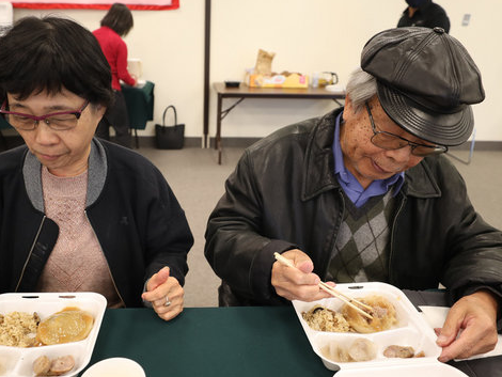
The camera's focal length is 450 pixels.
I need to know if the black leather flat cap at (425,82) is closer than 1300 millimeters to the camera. yep
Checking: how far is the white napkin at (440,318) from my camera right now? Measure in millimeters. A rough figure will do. 863
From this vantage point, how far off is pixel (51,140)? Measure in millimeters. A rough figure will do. 866
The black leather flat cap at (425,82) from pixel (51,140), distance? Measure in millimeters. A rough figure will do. 683
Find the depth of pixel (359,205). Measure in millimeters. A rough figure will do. 1044
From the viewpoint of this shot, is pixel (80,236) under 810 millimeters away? nope
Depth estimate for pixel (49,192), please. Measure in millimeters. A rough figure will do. 1023
